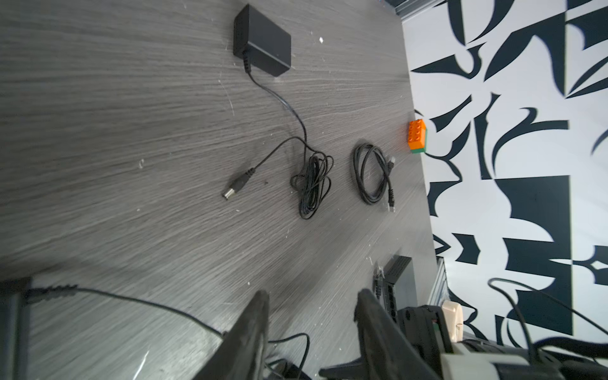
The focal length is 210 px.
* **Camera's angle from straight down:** 46°
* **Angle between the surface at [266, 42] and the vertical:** 88°
